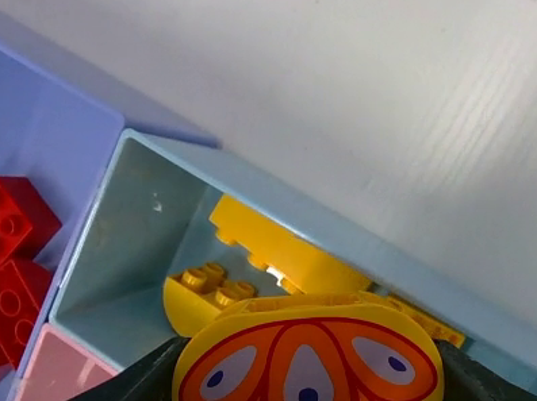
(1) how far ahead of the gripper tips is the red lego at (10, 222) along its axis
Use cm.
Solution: 9.4 cm.
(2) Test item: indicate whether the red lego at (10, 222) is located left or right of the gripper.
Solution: Left.
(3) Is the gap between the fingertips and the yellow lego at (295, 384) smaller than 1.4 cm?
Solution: No.
